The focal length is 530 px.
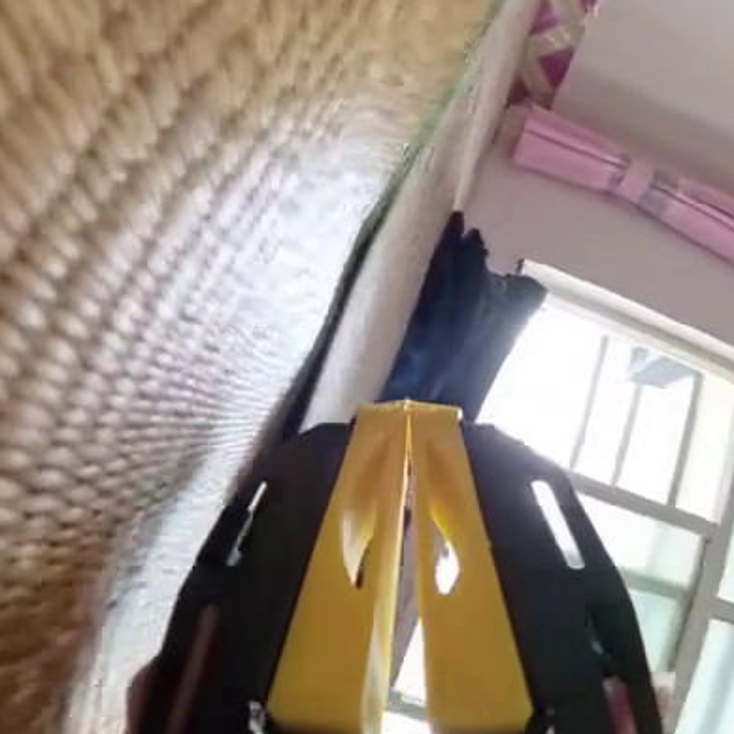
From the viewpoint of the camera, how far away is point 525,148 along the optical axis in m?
2.968

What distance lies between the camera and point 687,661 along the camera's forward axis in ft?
8.320

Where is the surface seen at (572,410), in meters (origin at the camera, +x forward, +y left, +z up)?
(3.006, -1.223, -0.247)

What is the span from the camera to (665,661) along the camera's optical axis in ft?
8.498

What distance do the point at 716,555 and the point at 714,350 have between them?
1321 millimetres

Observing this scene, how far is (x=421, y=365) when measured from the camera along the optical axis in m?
1.086

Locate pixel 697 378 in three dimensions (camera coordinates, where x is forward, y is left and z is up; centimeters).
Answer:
(308.1, -216.9, -4.7)

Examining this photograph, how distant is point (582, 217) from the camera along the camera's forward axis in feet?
9.864

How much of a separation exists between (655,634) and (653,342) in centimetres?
180.0

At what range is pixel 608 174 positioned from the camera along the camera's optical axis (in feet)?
9.439

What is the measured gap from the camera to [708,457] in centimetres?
295.8

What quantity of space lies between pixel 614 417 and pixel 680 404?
1.703 feet

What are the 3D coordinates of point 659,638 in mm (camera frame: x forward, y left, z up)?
(2629, -1752, -1629)

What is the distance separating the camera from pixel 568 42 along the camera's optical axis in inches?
103.44

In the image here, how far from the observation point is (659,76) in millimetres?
2535
